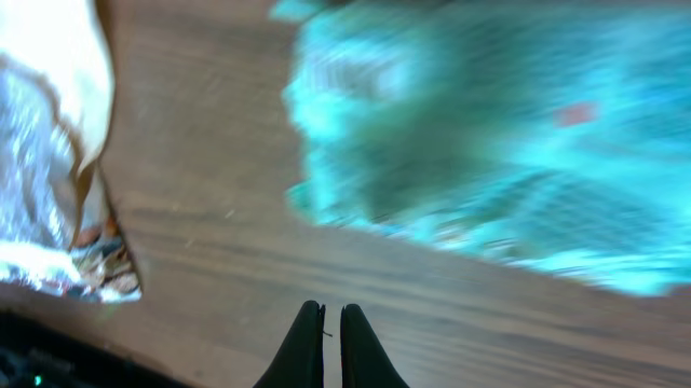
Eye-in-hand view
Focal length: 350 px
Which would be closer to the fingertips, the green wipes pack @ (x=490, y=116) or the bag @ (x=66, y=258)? The green wipes pack
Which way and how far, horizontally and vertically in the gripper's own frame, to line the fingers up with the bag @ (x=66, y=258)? Left 15.5 cm, then down 4.3 cm
